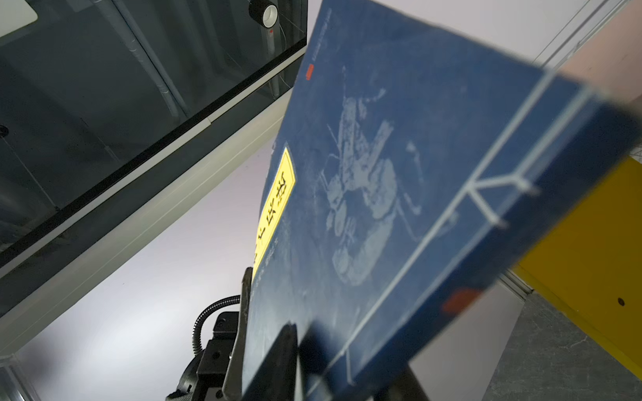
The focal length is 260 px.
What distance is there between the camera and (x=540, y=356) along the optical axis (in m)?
0.59

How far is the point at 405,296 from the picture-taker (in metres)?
0.06

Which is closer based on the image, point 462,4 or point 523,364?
point 462,4

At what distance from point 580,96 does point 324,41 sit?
0.12 meters

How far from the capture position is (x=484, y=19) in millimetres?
409

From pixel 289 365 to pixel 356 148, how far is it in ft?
0.21

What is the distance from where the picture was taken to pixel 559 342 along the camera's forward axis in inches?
22.47

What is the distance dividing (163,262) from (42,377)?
1.048 feet

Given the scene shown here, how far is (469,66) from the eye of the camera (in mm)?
48

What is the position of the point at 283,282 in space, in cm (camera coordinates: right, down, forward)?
(-1.7, 3.5, 12.5)

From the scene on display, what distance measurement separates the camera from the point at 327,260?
9.0 centimetres

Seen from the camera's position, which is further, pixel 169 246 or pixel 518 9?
pixel 169 246

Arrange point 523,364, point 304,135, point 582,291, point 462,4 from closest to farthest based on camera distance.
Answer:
point 304,135 < point 582,291 < point 462,4 < point 523,364

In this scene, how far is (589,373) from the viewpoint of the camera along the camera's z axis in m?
0.48

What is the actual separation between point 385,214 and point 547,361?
767 mm

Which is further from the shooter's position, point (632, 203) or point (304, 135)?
point (632, 203)

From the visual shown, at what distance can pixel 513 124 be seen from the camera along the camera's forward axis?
39 mm

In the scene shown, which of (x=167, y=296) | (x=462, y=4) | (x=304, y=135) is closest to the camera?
(x=304, y=135)

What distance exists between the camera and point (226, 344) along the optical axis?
0.752 feet

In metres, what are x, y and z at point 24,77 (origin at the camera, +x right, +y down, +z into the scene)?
(-1.710, -0.670, 1.579)

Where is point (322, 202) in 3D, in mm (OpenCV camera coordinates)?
(1, 0, 101)

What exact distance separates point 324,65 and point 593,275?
0.27 m

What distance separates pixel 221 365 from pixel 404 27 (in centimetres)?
24.4
